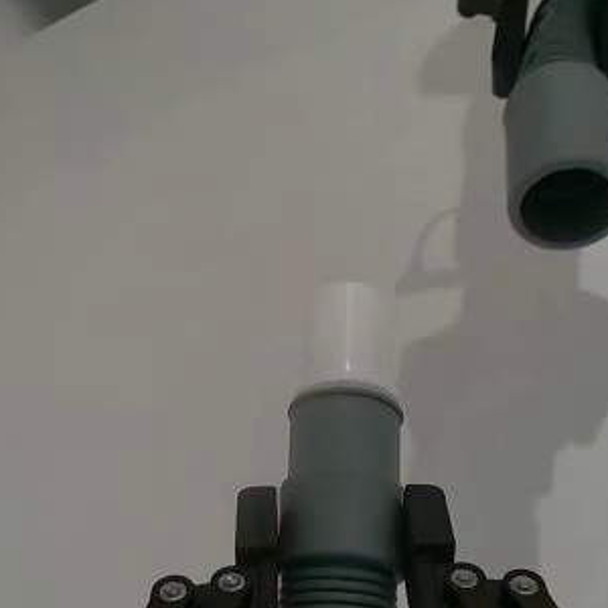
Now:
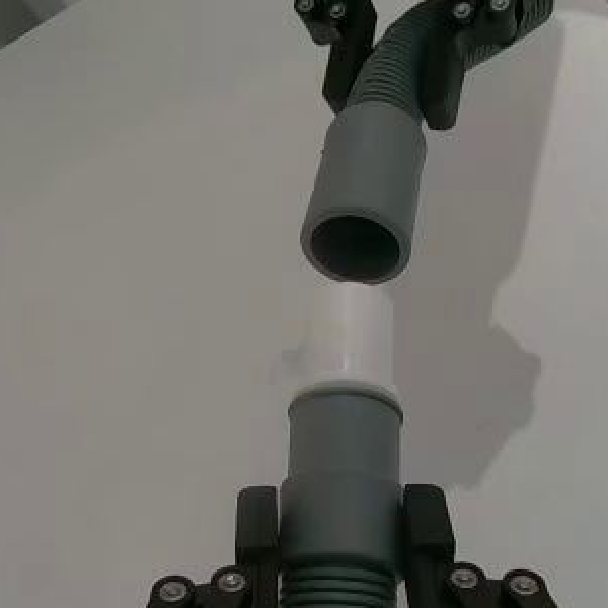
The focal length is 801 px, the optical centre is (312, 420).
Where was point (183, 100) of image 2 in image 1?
[233, 74]
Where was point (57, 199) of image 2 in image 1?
[99, 165]
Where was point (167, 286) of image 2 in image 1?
[205, 253]
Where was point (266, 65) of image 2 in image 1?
[319, 43]
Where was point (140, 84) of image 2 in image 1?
[191, 57]
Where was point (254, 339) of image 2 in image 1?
[291, 307]
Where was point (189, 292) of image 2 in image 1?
[227, 259]
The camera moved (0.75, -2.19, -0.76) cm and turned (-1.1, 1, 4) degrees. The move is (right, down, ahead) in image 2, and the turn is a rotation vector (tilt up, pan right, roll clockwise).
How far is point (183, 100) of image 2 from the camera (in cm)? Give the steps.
Match in image 1: (233, 74)
Lens distortion: small
With the camera's turn undone = (233, 74) rotated by (1.1, -1, -4) degrees = (193, 62)
Shift in y = 62 - 100 = -38 px
Pixels from centre = 62 - 420 = -358 px
Depth = (focal length · move down - pixels from centre · move ahead) / shift = (801 · (-2.19) - (-358) · (-0.76)) / (-38) = (-1754.19 - 272.08) / (-38) = -2026.27 / (-38) = 53.3 cm
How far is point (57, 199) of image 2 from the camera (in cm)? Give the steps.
Match in image 1: (99, 165)
Lens distortion: small
With the camera's turn undone = (99, 165) rotated by (1.1, -1, -4) degrees = (65, 163)
Shift in y = 163 - 199 = -36 px
Pixels from centre = 163 - 420 = -257 px
Depth = (focal length · move down - pixels from centre · move ahead) / shift = (801 · (-2.19) - (-257) · (-0.76)) / (-36) = (-1754.19 - 195.32) / (-36) = -1949.51 / (-36) = 54.2 cm
